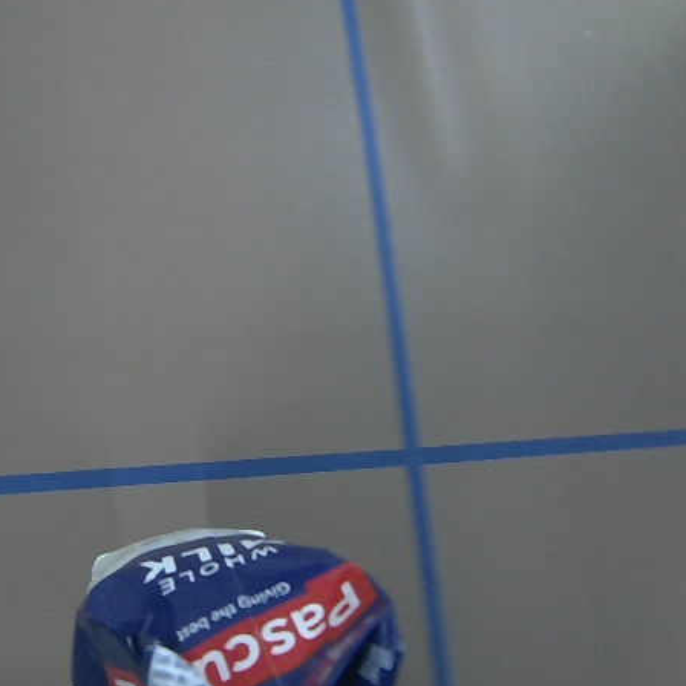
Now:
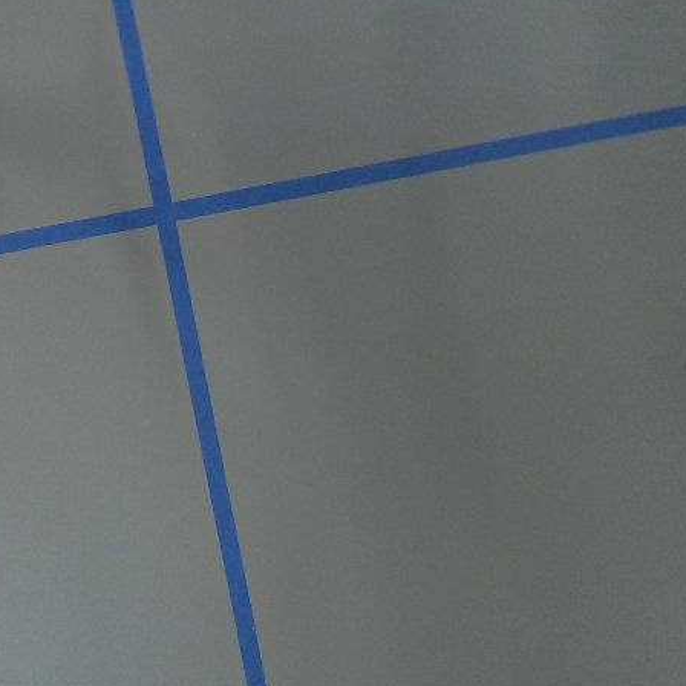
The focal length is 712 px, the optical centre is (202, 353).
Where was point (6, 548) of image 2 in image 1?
out of view
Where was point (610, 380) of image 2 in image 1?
out of view
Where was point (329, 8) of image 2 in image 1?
out of view
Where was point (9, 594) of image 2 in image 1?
out of view
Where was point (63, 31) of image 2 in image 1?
out of view
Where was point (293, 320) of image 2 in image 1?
out of view
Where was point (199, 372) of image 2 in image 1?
out of view
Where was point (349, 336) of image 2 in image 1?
out of view
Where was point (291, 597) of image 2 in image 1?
out of view
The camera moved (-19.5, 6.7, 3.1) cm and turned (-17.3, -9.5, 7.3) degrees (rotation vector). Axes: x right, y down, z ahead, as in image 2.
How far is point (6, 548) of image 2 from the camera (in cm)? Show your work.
Match in image 1: out of view, so can't triangulate
Estimated depth ≈ 37.3 cm
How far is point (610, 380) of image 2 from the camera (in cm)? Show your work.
Match in image 1: out of view, so can't triangulate
Estimated depth ≈ 36.6 cm
